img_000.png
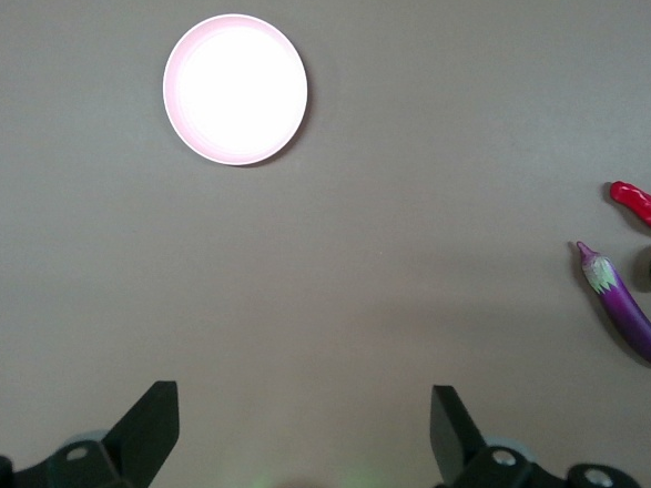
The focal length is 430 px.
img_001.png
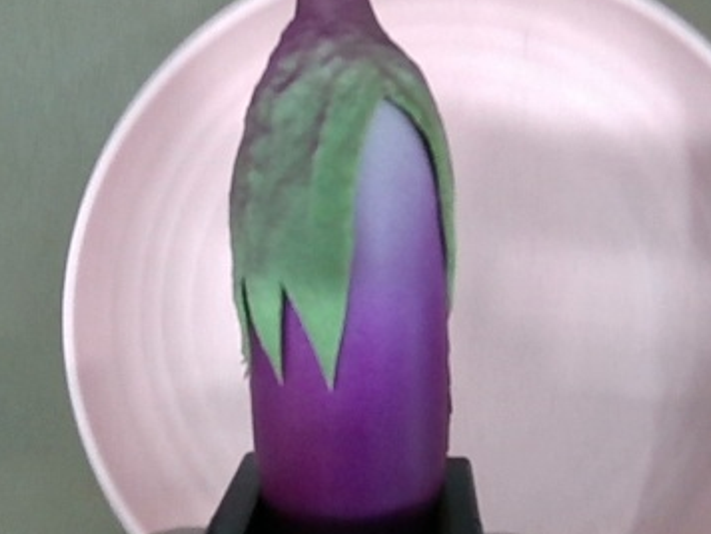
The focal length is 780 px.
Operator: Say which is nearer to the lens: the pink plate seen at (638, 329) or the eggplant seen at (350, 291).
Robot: the eggplant
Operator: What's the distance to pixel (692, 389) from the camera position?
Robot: around 211 mm
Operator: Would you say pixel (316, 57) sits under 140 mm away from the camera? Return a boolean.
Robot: true
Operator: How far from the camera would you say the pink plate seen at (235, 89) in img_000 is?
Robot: around 601 mm
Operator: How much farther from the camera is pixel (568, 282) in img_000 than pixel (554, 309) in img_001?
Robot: 411 mm
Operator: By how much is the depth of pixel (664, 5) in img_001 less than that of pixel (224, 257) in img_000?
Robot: 436 mm
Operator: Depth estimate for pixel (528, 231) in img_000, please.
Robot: around 617 mm
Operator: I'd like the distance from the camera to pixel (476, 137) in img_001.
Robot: around 207 mm
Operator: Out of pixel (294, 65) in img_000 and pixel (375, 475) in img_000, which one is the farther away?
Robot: pixel (375, 475) in img_000
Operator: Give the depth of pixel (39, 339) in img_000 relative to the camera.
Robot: around 675 mm
